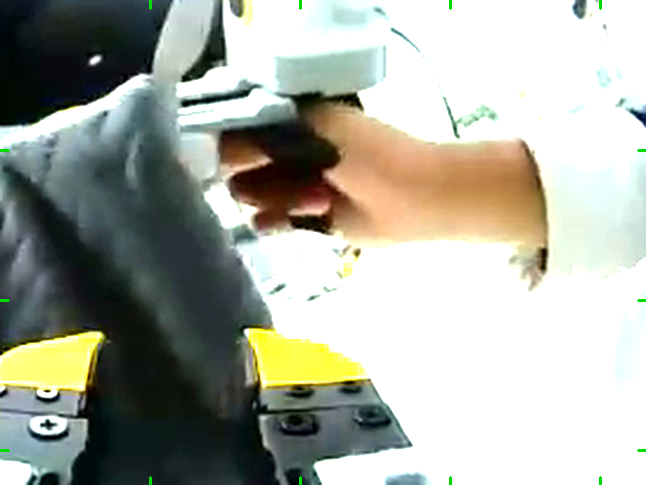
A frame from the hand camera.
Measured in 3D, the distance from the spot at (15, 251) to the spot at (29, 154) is 4.2 cm.
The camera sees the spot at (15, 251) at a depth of 17.8 cm.
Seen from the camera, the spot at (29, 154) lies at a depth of 18.1 cm.
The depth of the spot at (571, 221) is 23.2 cm.
